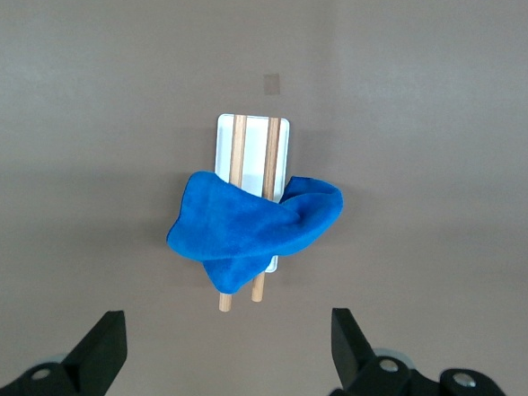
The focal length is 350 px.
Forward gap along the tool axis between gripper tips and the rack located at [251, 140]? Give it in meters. Close to 0.281 meters.
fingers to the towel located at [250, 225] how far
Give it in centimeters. I'd put it at 22.6 centimeters.
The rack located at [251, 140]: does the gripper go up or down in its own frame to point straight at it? It's up.
